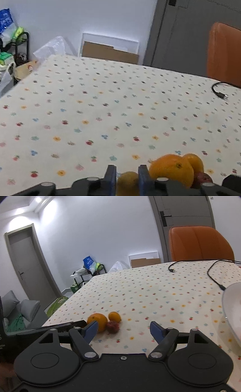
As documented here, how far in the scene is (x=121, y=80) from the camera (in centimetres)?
39.0

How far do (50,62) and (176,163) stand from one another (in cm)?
34.0

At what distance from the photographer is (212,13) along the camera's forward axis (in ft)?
4.76

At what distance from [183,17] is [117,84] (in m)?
1.36

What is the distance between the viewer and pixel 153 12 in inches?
59.47

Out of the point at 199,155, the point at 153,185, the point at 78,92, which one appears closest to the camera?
the point at 153,185

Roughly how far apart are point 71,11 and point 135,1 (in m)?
0.49

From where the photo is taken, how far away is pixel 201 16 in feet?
4.84

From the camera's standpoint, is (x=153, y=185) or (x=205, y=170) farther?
(x=205, y=170)

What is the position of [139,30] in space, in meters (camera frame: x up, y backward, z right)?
(0.523, -1.581, 0.145)

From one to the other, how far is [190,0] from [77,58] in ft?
4.36

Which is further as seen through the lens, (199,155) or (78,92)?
(78,92)

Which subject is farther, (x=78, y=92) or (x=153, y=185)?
(x=78, y=92)

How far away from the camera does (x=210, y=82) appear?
47.9cm

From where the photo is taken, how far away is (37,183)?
16.5 centimetres

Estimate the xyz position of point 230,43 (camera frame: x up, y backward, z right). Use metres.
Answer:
(0.182, -0.588, 0.343)

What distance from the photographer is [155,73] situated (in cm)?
45.7

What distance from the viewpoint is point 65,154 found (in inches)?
8.01

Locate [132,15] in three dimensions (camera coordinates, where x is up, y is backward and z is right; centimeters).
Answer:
(62.9, -153.0, 8.5)

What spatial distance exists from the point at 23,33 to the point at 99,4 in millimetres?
649

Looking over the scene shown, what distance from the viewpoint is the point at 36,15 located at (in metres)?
1.54

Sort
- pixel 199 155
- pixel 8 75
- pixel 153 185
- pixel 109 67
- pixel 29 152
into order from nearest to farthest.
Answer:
1. pixel 153 185
2. pixel 29 152
3. pixel 199 155
4. pixel 109 67
5. pixel 8 75

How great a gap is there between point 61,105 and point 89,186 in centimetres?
20.2
